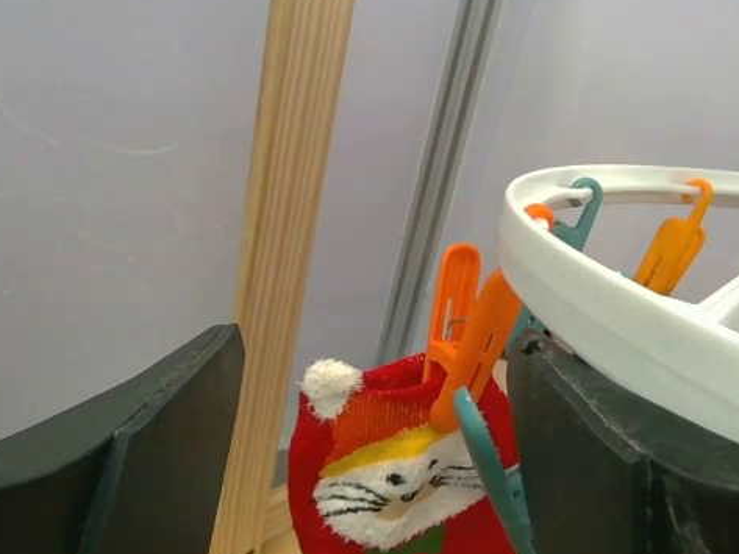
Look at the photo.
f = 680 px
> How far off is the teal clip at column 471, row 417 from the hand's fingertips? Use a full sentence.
The teal clip at column 471, row 417 sits 0.05 meters from the gripper's fingertips.
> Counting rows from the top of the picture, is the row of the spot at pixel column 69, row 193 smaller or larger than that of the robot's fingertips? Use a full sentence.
The row number is smaller for the spot at pixel column 69, row 193.
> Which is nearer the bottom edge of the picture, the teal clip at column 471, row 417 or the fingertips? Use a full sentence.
The teal clip at column 471, row 417 is closer to the bottom edge than the fingertips.
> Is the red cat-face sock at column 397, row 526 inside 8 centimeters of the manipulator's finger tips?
No.
